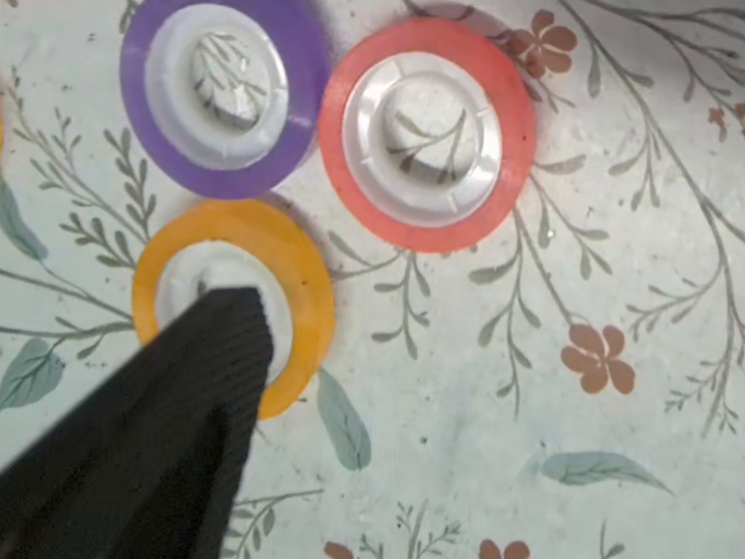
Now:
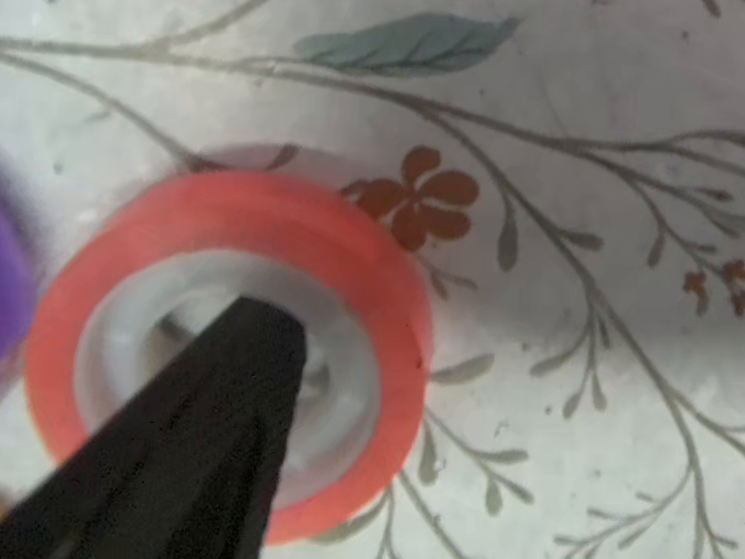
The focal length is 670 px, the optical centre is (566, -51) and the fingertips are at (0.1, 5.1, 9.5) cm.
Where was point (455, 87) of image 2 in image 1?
out of view
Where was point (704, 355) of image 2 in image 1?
[726, 173]
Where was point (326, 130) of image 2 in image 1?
out of view
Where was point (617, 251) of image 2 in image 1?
[663, 89]
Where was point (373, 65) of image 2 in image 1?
out of view
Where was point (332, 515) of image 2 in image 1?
[468, 241]
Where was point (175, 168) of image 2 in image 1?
[408, 16]
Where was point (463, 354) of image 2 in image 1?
[566, 154]
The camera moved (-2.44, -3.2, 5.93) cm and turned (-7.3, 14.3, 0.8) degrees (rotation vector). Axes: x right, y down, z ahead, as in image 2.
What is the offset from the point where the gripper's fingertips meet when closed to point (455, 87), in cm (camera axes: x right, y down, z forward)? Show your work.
In image 1: out of view, so can't triangulate
Depth ~ 9.3 cm
Right of the camera = (x - centre x) * depth / focal length = (455 - 566) * 9.3 / 670 = -1.5 cm
Down from the camera = (y - centre y) * depth / focal length = (87 - (-51)) * 9.3 / 670 = 1.9 cm
From the fingertips = (right, down, depth) - fingertips = (-1.5, 1.9, 9.3) - (0.1, 5.1, 9.5) = (-1.6, -3.2, -0.2) cm
Between the fingers? no
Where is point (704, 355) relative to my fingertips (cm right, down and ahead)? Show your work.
In image 1: (726, 173)
Lens distortion: small
With the camera's turn undone = (726, 173) rotated by (7.3, -14.3, -0.8) degrees = (556, 75)
Disparity in y = 75 - 355 = -280 px
Pixels from centre = 75 - (-51) = 126 px
Depth = (focal length * move down - pixels from centre * move ahead) / disparity = (670 * (-3.2) - 126 * 5.93) / (-280) = (-2144 - 747.18) / (-280) = -2891.18 / (-280) = 10.3 cm
Right of the camera ~ 2.1 cm
Down from the camera ~ 5.8 cm
From the fingertips = (right, down, depth) - fingertips = (2.1, 5.8, 10.3) - (0.1, 5.1, 9.5) = (2.0, 0.7, 0.8) cm
Between the fingers? maybe
